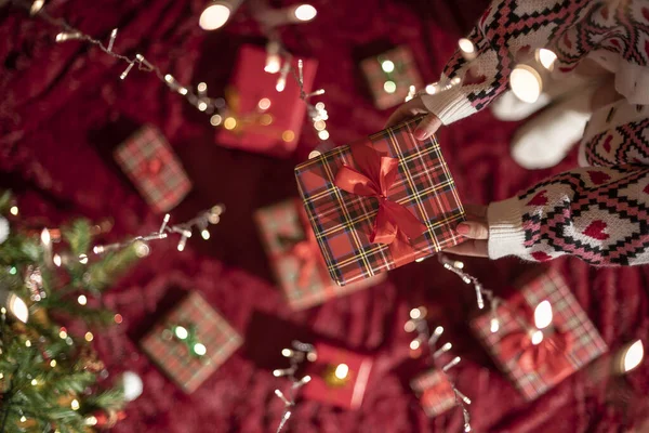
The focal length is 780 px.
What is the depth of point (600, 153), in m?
1.134
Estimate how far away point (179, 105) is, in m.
1.450
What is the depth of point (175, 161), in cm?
141.1
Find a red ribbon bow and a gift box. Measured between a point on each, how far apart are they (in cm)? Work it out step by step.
Red ribbon bow: at (379, 188), depth ≈ 106.9 cm
Gift box: at (380, 202), depth ≈ 106.9 cm
Difference in the image plane ≈ 1.9 cm
Depth difference = 106.9 − 106.9 = 0.0 cm
Total distance = √(difference in the image plane² + depth difference²) = √(1.9² + 0.0²) = 1.9 cm
